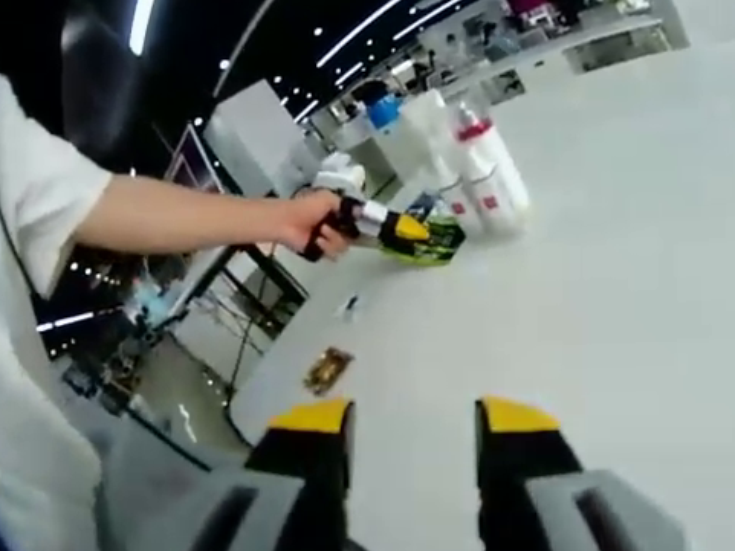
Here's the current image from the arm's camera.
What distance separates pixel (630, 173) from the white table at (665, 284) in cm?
Around 18.8 centimetres.
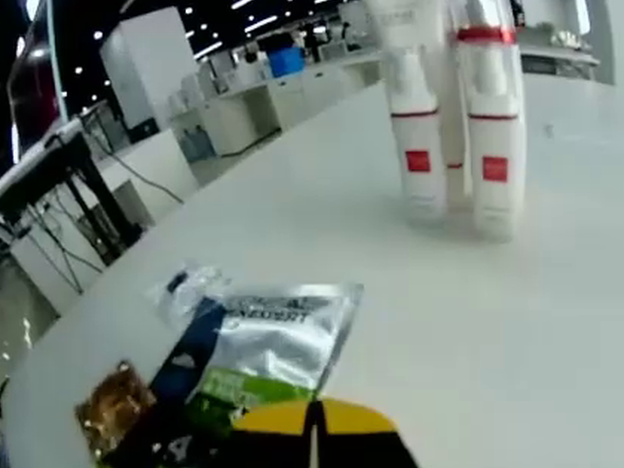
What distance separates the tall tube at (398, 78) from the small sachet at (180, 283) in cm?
Around 21.9 centimetres.
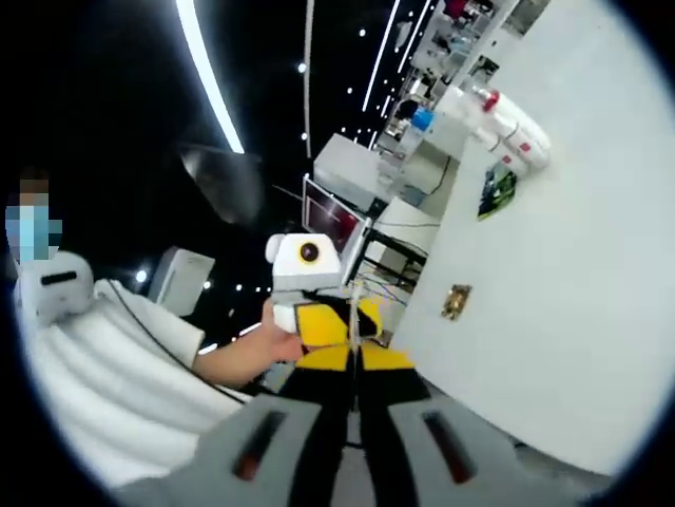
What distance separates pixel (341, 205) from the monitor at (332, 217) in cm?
Around 9.1 centimetres.
